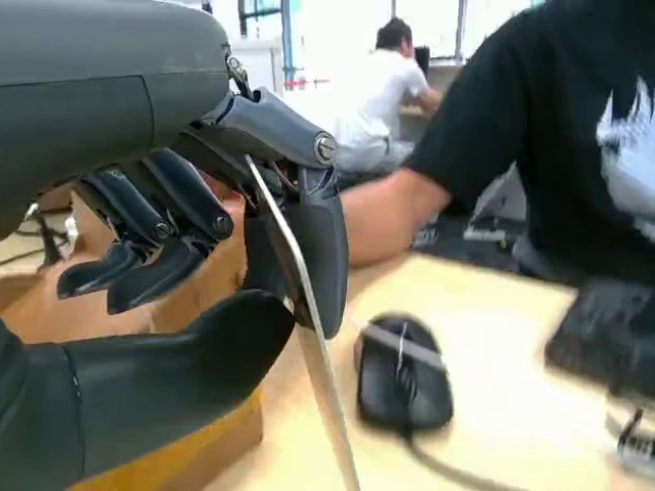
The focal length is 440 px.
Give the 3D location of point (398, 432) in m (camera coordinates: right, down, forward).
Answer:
(0.042, 0.111, 0.261)

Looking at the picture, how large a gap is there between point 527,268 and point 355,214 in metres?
0.340

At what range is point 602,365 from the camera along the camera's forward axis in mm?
304

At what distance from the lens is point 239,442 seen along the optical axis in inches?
9.48

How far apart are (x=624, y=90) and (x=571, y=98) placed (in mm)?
51

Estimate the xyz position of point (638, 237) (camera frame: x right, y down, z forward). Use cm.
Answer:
(37.0, -0.9, 54.7)

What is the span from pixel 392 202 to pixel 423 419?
299 millimetres

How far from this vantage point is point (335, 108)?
227.0 cm

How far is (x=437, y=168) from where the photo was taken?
544 millimetres

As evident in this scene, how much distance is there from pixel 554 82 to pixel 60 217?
0.750m

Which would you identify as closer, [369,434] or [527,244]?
[369,434]

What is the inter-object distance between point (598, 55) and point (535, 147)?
0.380ft

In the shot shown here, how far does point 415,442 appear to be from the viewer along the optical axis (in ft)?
0.845

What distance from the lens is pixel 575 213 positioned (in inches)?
22.88

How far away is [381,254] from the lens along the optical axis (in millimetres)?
492

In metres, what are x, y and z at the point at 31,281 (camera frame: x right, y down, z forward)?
(-0.215, 0.026, 0.301)

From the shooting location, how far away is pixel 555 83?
528 millimetres

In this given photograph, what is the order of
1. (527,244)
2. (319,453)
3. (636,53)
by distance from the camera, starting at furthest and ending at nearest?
1. (527,244)
2. (636,53)
3. (319,453)

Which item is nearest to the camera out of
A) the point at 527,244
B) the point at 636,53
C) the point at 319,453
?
the point at 319,453

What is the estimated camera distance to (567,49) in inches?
20.36

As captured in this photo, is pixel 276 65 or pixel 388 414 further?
pixel 276 65

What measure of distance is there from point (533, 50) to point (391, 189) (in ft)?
0.765

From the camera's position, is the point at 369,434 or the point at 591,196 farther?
the point at 591,196
